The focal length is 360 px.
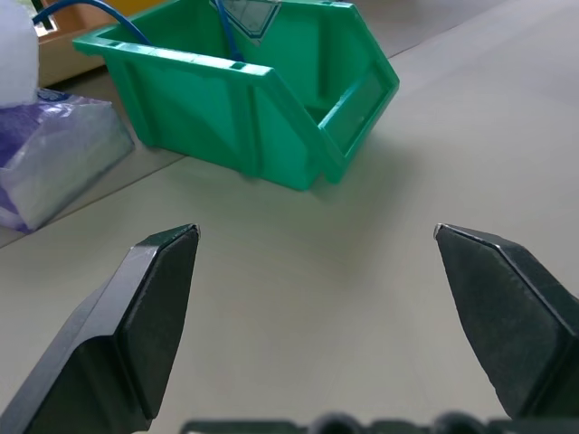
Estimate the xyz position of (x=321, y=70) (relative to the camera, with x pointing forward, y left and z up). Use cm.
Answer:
(26.3, -2.4, 11.0)

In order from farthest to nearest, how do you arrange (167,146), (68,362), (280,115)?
(167,146)
(280,115)
(68,362)

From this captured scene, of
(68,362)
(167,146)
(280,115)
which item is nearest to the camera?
(68,362)

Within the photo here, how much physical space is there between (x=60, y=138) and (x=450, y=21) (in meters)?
0.425

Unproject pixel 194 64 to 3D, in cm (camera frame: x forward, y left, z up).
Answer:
(18.9, 5.1, 8.2)

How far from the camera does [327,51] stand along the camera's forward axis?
0.253 m

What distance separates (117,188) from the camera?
24.0 centimetres

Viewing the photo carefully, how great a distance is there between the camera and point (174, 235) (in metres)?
0.086

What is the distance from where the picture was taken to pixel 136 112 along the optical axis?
0.248 m

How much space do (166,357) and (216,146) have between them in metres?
0.179

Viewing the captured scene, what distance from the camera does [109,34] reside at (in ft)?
0.778

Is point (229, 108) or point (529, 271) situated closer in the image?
point (529, 271)

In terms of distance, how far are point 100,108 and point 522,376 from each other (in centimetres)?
26.0

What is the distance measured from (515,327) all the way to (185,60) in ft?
0.629

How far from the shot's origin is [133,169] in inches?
9.98

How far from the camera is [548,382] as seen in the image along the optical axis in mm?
62

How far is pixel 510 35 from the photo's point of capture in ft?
1.258

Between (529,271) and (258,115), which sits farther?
(258,115)

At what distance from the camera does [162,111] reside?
0.778 feet

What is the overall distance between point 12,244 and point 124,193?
0.221 feet

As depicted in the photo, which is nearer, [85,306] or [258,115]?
[85,306]

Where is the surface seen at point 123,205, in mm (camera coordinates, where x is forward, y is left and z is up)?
(226, 105, 8)

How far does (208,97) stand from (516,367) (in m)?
0.195
